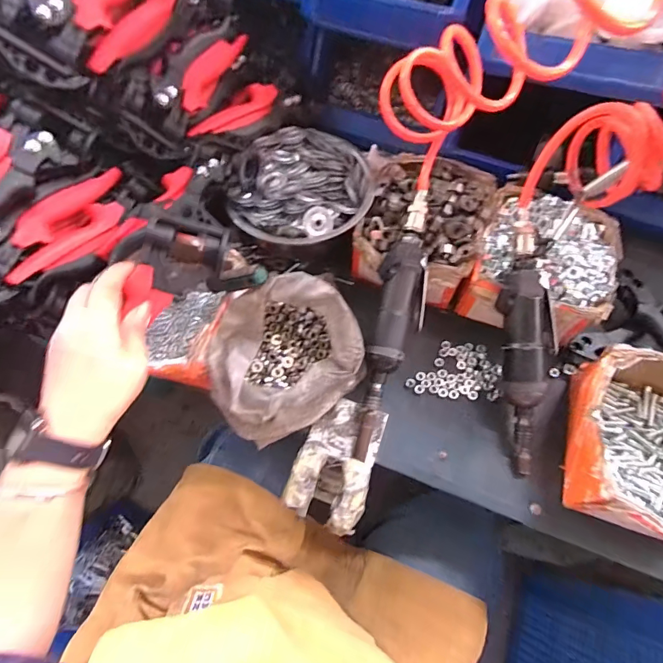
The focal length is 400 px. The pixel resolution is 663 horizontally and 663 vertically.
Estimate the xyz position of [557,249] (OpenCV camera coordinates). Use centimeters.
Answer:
(24.9, -9.0, 44.2)

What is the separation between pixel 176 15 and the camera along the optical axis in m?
0.456

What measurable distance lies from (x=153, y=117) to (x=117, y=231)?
5.20 inches

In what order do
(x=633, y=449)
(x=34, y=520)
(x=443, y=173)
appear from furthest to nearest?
(x=443, y=173) → (x=633, y=449) → (x=34, y=520)

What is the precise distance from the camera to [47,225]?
0.417 meters

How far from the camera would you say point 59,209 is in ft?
1.393

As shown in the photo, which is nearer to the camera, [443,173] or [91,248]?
[91,248]

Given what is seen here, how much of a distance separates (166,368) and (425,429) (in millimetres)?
283

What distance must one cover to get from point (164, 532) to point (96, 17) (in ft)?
1.817

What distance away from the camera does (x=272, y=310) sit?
445 millimetres

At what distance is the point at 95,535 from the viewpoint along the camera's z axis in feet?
2.730

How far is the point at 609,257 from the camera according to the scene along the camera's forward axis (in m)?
0.439

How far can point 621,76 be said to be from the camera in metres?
0.406

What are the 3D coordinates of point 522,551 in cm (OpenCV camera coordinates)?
(31.1, 35.8, 63.7)

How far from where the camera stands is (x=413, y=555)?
1.723 feet

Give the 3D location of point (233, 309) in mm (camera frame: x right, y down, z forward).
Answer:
(-100, -22, 405)

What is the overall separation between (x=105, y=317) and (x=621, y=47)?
56.3 centimetres

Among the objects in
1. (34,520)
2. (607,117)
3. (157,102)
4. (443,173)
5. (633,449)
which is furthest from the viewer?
(443,173)

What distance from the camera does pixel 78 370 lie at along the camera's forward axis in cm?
30.3

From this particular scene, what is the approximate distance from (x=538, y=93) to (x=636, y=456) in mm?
441

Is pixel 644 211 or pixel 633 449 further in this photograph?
pixel 644 211

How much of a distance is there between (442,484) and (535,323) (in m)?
0.193

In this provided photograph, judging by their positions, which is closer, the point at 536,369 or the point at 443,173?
the point at 536,369
